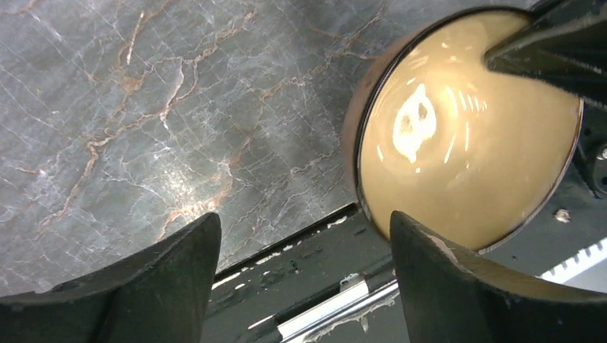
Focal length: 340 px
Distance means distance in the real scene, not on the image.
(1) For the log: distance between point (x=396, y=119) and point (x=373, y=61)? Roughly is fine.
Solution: Roughly 50 millimetres
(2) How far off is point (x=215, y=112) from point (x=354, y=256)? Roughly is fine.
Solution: Roughly 136 millimetres
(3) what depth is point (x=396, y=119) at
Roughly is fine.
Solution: Roughly 210 millimetres
